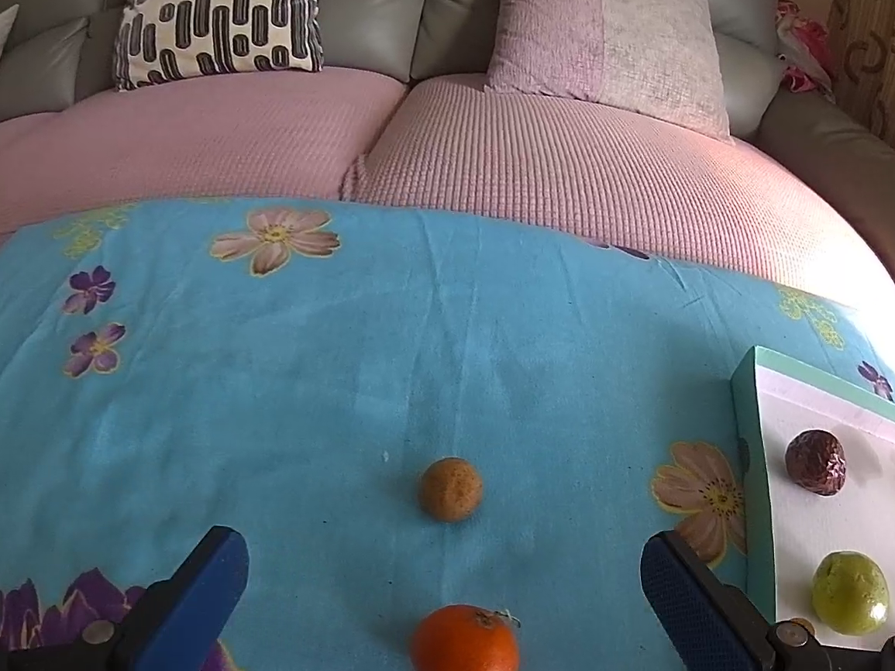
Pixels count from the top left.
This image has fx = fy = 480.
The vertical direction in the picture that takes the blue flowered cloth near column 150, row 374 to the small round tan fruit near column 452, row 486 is down.
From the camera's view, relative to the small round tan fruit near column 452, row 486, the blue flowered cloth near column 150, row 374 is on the left.
